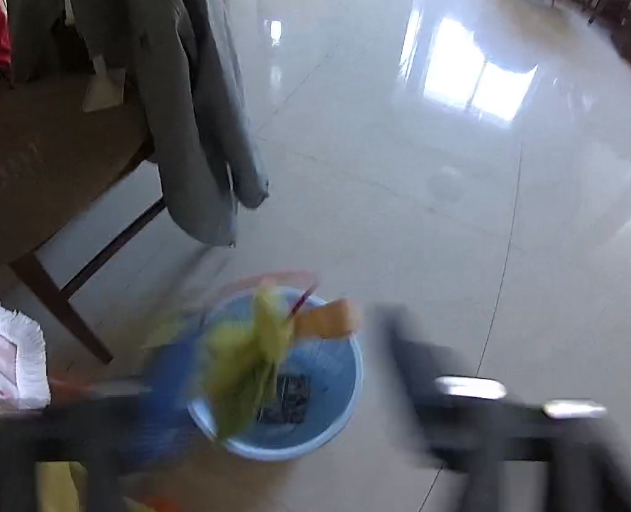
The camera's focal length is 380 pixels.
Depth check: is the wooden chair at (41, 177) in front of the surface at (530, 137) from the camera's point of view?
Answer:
Yes
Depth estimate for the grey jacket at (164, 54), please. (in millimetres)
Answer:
Approx. 371 millimetres
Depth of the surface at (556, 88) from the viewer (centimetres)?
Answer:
Approx. 137.0 centimetres
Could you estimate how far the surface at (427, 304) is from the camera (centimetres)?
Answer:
Approx. 81.5 centimetres
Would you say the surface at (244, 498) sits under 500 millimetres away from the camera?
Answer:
No
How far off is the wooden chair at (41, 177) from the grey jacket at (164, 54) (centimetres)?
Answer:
Approx. 25.4 centimetres
